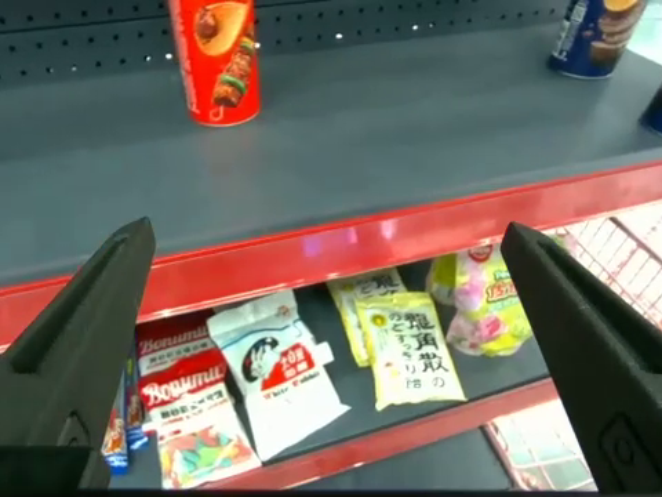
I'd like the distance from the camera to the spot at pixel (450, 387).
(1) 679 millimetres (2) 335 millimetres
1
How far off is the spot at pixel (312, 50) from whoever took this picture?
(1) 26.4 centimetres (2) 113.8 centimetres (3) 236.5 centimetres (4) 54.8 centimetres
4
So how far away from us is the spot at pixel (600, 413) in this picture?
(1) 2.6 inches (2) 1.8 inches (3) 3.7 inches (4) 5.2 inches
3
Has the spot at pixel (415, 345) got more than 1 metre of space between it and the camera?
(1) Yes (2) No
2
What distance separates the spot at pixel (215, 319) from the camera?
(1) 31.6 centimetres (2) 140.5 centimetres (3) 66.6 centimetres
3
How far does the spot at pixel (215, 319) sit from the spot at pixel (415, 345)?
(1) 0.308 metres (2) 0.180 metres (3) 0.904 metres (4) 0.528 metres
1
